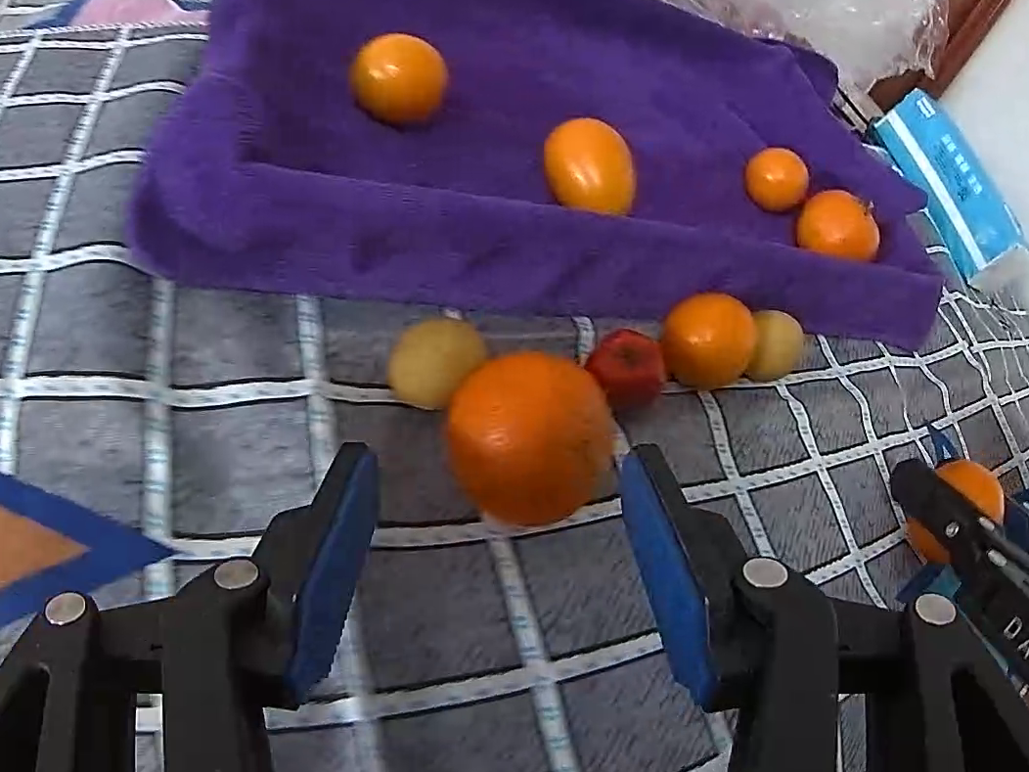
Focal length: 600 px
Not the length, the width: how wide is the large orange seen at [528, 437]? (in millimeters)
39
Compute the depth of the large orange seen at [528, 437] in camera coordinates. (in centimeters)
12.6
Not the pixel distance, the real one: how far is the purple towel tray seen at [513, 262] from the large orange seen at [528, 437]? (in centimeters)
5.7
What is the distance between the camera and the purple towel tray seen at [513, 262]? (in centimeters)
16.6
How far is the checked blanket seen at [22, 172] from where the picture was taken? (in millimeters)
144
